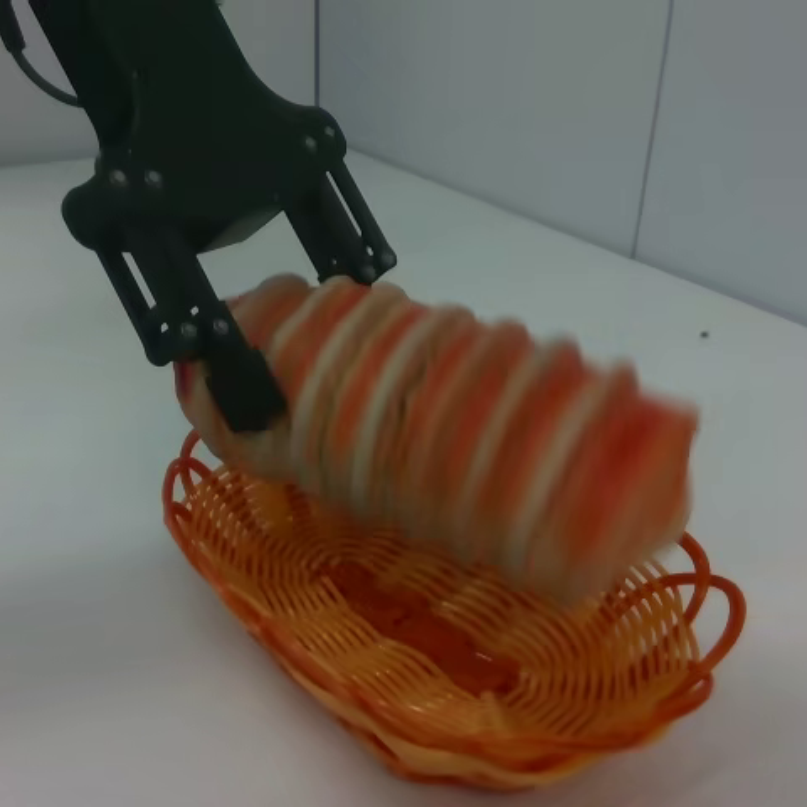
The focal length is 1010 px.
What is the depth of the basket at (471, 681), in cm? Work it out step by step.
Actual span ≈ 13.6 cm
Edge pixels: (216, 589), (710, 691)
Apparent span = √((710 − 216)² + (691 − 589)²) = 504 px
Distance from the camera = focal length × actual span / apparent span = 1010 × 13.6 / 504 = 27.3 cm
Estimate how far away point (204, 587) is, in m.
0.344
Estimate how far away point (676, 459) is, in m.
0.246
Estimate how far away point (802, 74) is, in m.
0.528
